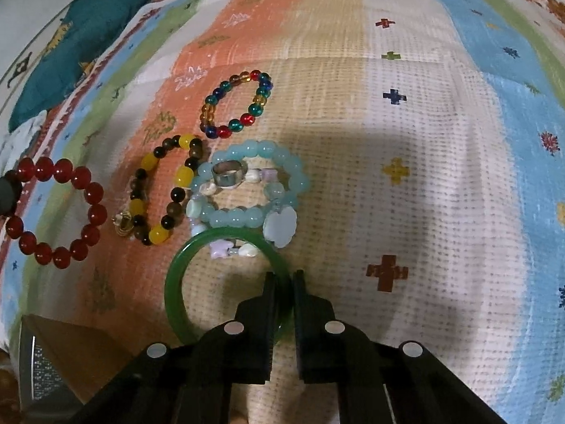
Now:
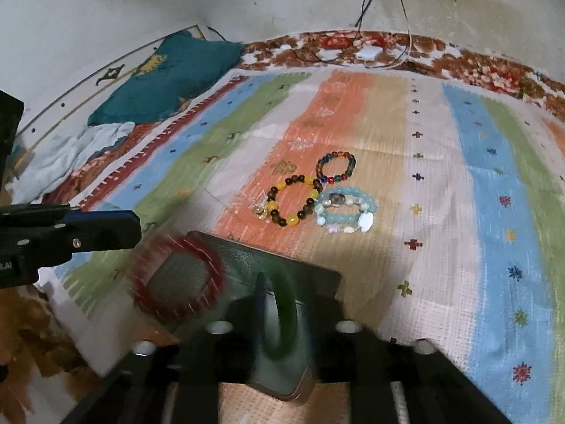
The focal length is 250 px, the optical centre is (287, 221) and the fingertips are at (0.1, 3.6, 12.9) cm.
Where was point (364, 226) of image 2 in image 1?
[280, 238]
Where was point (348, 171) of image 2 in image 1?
[256, 105]
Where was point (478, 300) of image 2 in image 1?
[505, 383]
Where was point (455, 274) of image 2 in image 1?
[475, 339]
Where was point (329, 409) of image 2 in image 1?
out of view
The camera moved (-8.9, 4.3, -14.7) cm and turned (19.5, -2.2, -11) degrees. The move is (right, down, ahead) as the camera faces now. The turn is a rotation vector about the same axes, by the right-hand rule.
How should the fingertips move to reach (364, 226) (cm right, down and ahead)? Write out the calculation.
In image 1: (280, 238)
Lens distortion: small
Corrected for the turn = (280, 238) rotated by (-19.5, 2.2, 11) degrees = (277, 328)
Disparity in y = 328 − 226 = 102 px
Pixels from centre = 328 − 221 = 107 px
Depth = (focal length × move down − pixels from centre × move ahead) / disparity = (250 × 4.3 − 107 × (-14.7)) / 102 = (1075 − (-1572.9)) / 102 = 2647.9 / 102 = 26.0 cm
Right of the camera ≈ 8.3 cm
Down from the camera ≈ 0.6 cm
Offset = (right, down, depth) − fingertips = (8.3, 0.6, 26.0) − (0.1, 3.6, 12.9) = (8.2, -3.0, 13.1) cm
Would the fingertips close on that exact spot? no
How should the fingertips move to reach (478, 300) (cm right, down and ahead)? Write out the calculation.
In image 1: (505, 383)
Lens distortion: too large to triangulate
Estimated depth ≈ 17.9 cm
Right of the camera ≈ 18.4 cm
Down from the camera ≈ 7.7 cm
Offset = (right, down, depth) − fingertips = (18.4, 7.7, 17.9) − (0.1, 3.6, 12.9) = (18.3, 4.1, 5.0) cm
Would the fingertips close on that exact spot? no
